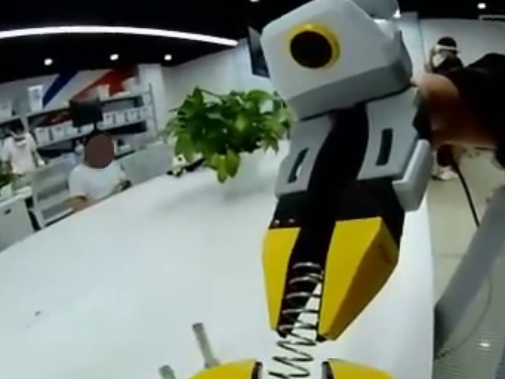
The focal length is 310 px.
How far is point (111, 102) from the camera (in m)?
5.058
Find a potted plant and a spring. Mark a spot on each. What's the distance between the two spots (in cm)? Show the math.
Potted plant: at (221, 129), depth ≈ 81.1 cm
Spring: at (307, 282), depth ≈ 12.9 cm
Offset in the image plane ≈ 34.0 cm
Depth offset = 81.1 - 12.9 = 68.2 cm
Distance = sqrt(offset in the image plane^2 + depth offset^2) = sqrt(34.0^2 + 68.2^2) = 76.2 cm
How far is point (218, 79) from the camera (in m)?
5.930
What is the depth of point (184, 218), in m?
0.788
